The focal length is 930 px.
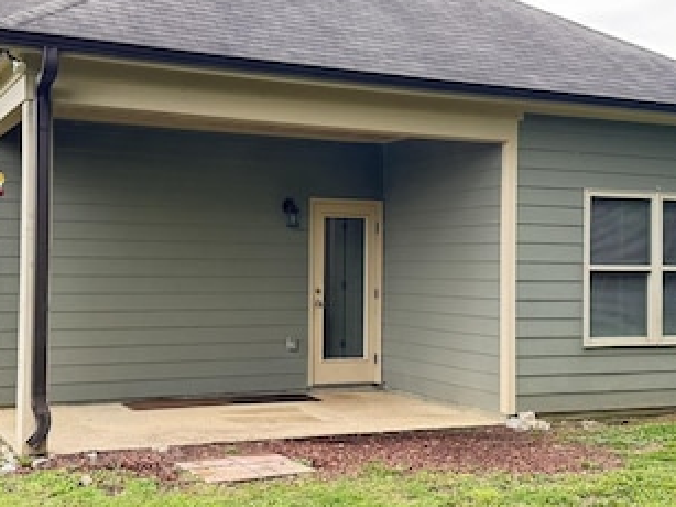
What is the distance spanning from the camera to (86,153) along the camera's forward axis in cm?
826

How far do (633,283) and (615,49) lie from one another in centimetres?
238

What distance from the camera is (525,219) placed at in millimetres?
7563

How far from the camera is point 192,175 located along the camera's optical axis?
8.73 m

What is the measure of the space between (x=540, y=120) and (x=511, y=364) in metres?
1.99

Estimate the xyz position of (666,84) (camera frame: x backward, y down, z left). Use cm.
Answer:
(-823, -146, -284)

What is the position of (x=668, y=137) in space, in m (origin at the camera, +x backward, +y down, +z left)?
(-8.11, -0.99, -2.82)

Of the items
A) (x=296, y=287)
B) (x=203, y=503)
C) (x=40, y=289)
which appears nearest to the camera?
(x=203, y=503)

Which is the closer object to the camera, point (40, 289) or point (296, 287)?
point (40, 289)

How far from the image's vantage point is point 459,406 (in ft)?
26.7

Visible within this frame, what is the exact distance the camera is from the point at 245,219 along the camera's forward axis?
8965 millimetres

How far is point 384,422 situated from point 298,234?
8.09 ft

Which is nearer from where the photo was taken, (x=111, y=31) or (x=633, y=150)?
(x=111, y=31)

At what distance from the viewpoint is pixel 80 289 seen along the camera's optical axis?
27.0 feet

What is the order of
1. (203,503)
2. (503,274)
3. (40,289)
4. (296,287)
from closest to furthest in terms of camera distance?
(203,503) → (40,289) → (503,274) → (296,287)

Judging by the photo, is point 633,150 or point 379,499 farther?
point 633,150

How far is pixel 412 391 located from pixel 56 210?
148 inches

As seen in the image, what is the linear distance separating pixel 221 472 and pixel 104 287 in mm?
3270

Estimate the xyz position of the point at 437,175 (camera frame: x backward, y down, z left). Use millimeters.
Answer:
(-8513, -712, -895)

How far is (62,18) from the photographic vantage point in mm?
5951

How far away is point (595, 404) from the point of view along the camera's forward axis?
25.7 ft

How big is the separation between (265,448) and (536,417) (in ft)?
7.96

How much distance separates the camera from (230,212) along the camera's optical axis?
890 centimetres
